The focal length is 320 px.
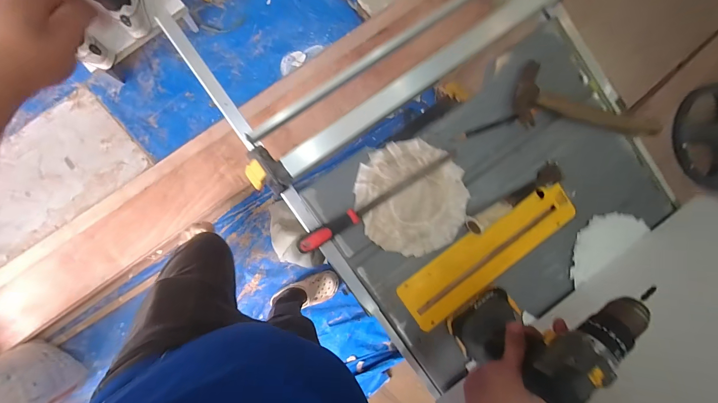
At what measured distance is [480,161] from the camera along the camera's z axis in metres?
0.555

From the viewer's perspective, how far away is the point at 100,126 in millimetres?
1239

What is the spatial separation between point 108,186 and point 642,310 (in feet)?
5.264

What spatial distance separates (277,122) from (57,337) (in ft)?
4.674

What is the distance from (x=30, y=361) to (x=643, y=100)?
2.715 meters

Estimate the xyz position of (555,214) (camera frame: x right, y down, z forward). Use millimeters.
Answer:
(354, 24, 577)

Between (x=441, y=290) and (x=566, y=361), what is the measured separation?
21.9cm

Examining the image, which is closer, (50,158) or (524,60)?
(524,60)

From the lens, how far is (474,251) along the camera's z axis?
55.4cm

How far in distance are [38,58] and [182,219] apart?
42.45 inches

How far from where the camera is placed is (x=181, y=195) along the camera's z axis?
1242 millimetres

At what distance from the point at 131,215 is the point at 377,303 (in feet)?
3.745

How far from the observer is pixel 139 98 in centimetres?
127.1

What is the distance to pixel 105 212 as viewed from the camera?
3.966ft

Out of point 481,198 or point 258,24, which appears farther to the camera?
point 258,24

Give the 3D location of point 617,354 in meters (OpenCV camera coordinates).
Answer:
(0.279, 0.165, 0.345)

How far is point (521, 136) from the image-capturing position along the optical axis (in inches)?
22.10

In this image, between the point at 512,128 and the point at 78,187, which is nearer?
the point at 512,128

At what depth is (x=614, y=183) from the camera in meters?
0.596

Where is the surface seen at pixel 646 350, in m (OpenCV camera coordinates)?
(0.444, 0.231, 0.494)

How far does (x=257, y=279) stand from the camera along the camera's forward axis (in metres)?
1.329
